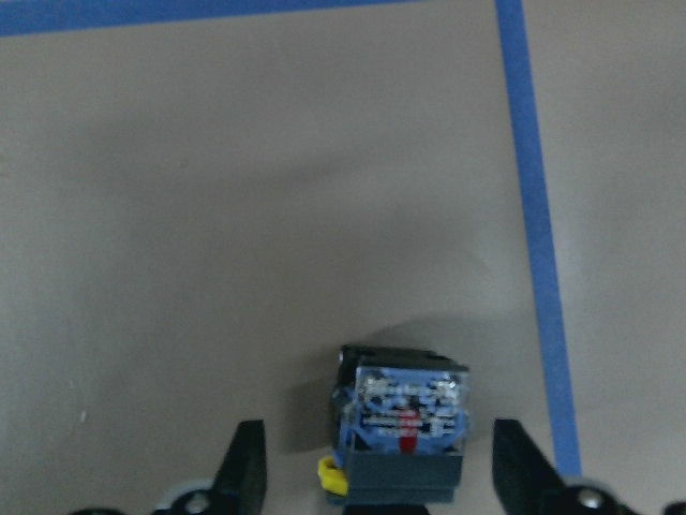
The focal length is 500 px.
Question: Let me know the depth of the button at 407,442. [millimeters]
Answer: 137 mm

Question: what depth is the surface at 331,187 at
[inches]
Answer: 6.4 in

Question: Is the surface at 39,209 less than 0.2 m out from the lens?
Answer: yep

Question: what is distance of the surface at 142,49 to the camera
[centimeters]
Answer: 15.0 cm

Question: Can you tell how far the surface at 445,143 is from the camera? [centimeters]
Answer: 16.9 cm

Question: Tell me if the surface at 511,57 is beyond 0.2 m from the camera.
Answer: nope

